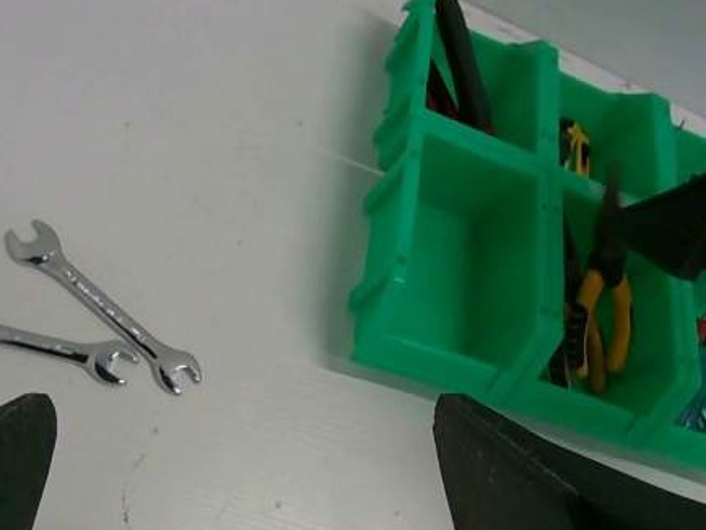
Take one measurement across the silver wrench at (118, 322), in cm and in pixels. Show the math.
Real size ≈ 12.9 cm
Edges: (30, 241), (177, 375)
Apparent size = √((177 - 30)² + (375 - 241)²) = 199 px
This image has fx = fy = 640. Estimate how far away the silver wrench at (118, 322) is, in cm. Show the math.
Distance from the camera = focal length × real size / apparent size = 640 × 12.9 / 199 = 41.5 cm
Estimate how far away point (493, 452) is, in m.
0.11
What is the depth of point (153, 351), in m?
0.41
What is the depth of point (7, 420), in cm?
12.4
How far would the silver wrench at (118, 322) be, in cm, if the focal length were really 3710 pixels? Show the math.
Distance from the camera = focal length × real size / apparent size = 3710 × 12.9 / 199 = 240.5 cm
